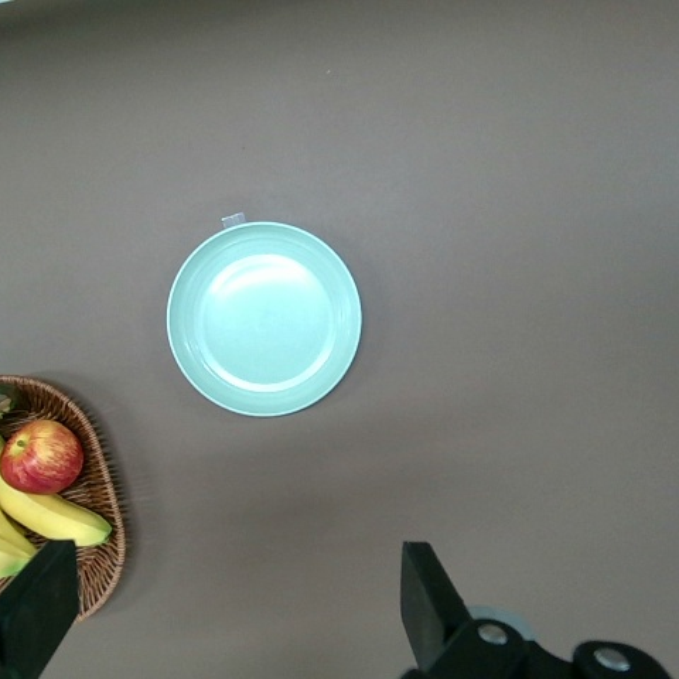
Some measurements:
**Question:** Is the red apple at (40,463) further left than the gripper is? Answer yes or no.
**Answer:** Yes.

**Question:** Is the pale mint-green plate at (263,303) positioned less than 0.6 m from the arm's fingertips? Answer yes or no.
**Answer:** Yes.

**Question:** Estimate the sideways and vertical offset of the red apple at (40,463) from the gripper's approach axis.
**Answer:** Left 8.6 in; down 3.3 in.

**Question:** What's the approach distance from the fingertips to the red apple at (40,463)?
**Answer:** 14.2 in.

